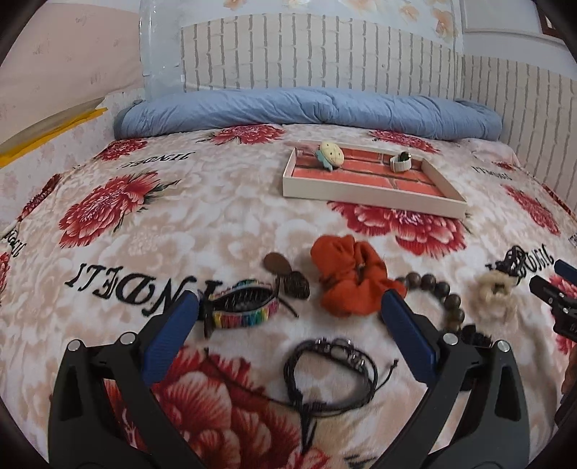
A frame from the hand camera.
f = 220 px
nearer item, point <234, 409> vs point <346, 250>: Point <234, 409>
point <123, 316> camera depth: 17 cm
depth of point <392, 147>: 60 cm
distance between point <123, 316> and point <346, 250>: 23 cm
